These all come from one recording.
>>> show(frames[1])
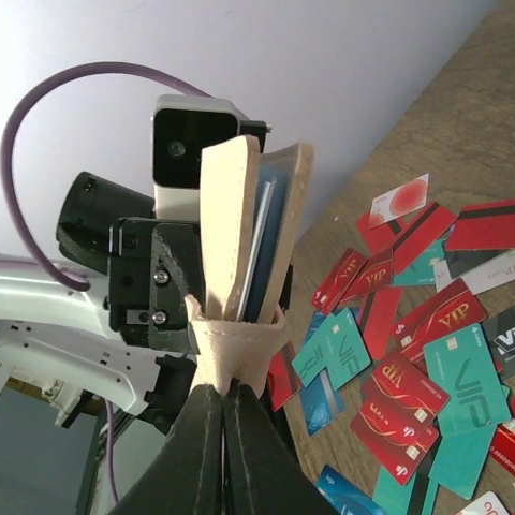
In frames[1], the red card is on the right.
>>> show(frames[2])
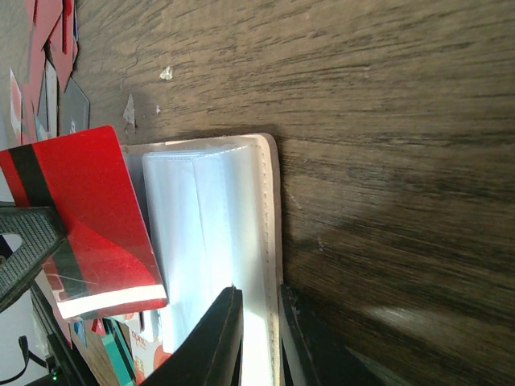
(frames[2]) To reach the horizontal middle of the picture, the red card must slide right.
